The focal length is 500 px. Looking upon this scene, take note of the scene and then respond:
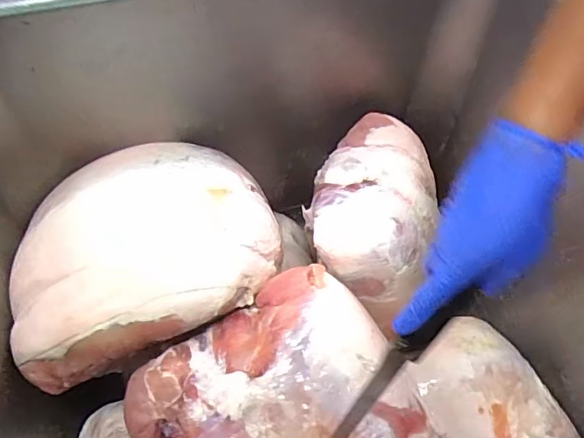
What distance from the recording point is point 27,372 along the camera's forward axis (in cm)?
51.6

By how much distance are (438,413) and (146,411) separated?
336 mm

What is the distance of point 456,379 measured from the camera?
0.623m

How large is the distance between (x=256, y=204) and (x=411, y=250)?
0.662 feet

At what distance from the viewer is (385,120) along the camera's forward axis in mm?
718

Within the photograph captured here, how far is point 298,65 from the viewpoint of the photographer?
659 mm

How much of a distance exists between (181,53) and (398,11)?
0.275m

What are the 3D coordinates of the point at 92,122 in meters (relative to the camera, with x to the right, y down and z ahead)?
(-0.249, -0.121, 0.622)

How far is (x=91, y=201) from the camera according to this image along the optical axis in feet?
1.835

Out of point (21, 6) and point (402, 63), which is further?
point (402, 63)

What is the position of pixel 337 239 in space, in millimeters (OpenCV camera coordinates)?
(54, 24, 593)

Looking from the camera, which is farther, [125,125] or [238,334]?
[125,125]

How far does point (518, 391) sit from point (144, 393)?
1.496 ft

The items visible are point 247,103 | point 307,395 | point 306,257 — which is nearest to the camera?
point 307,395

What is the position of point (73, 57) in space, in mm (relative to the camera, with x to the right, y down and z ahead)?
(-238, -176, 544)

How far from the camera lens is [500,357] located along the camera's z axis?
2.162ft

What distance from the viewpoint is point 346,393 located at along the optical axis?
1.516 ft

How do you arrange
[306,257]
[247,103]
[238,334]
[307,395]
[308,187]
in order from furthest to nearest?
1. [308,187]
2. [306,257]
3. [247,103]
4. [238,334]
5. [307,395]

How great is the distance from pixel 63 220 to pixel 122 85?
0.176 meters

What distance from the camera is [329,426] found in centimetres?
45.6

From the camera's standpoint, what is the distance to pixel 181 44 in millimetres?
578

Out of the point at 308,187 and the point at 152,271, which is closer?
the point at 152,271

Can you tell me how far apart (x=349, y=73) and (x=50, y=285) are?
1.531 feet
